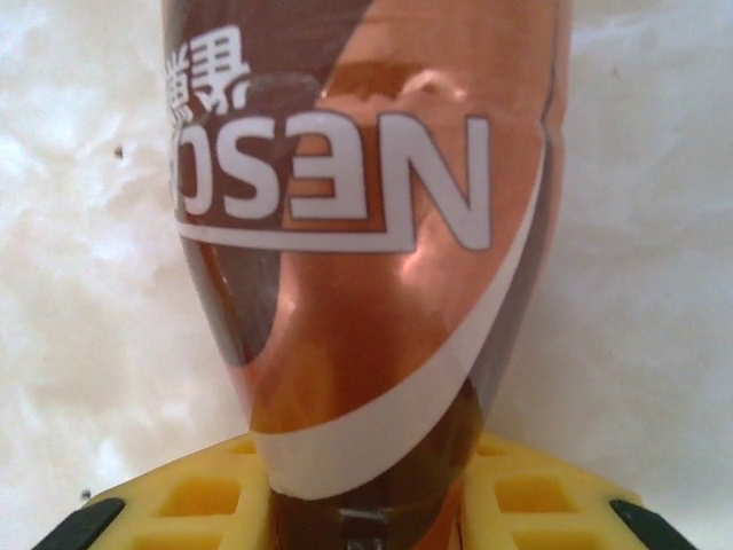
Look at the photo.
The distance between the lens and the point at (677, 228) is 9 cm.
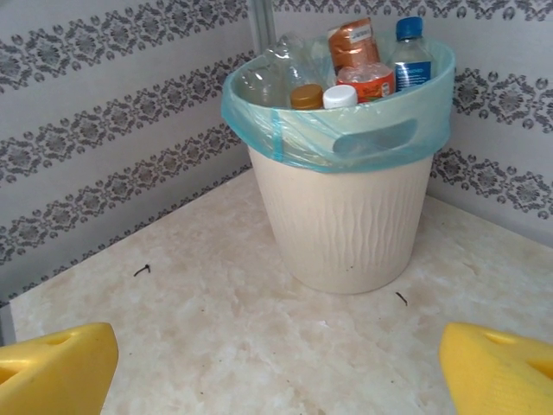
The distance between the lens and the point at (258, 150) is 37 cm.
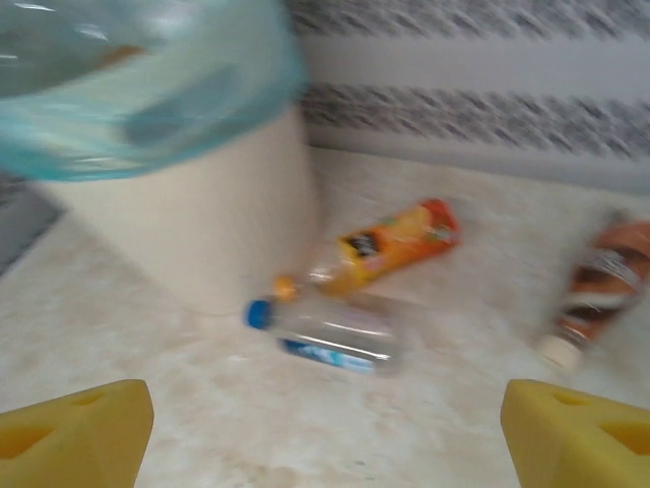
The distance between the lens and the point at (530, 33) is 39 cm.
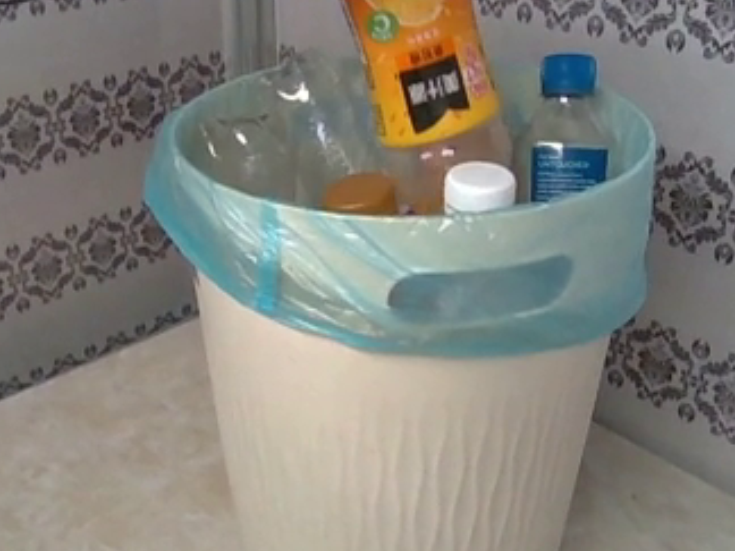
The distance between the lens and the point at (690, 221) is 63 cm.
